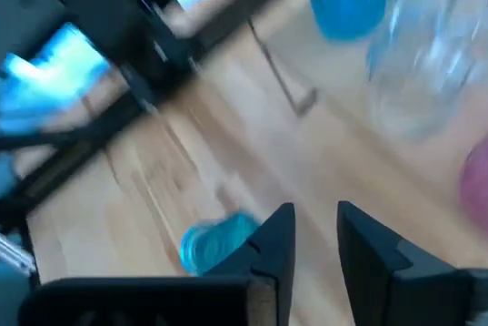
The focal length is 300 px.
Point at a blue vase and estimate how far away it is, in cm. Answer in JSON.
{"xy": [348, 18], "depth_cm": 25.0}
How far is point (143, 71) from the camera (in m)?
0.48
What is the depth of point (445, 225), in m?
0.32
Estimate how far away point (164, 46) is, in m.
0.49
